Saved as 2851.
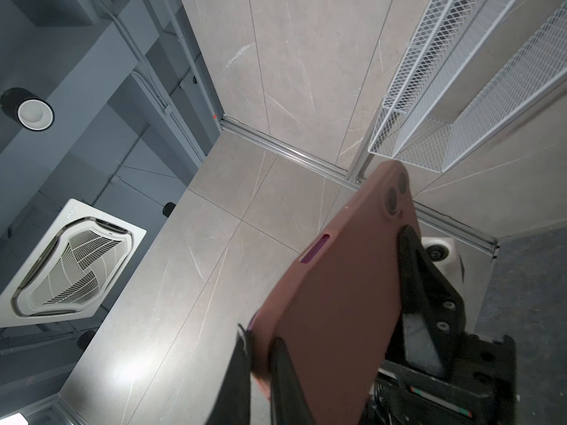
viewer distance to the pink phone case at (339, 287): 11.3 cm
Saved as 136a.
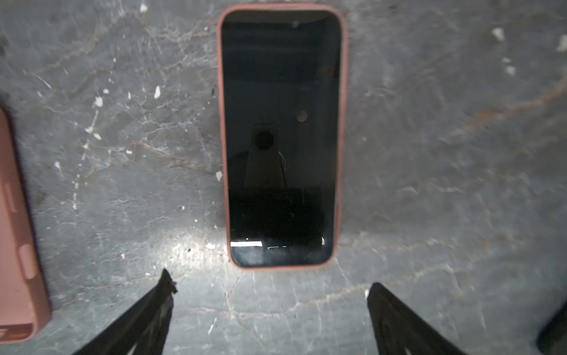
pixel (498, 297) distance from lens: 15.6 cm
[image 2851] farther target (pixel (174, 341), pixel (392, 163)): pixel (174, 341)
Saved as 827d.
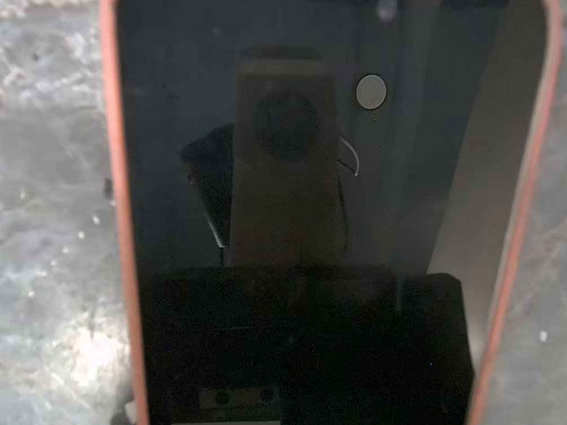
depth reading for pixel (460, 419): 8.9 cm
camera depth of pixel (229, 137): 7.9 cm
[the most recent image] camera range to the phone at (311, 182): 8.0 cm
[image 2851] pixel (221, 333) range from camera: 71.4 cm
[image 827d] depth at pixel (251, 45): 7.5 cm
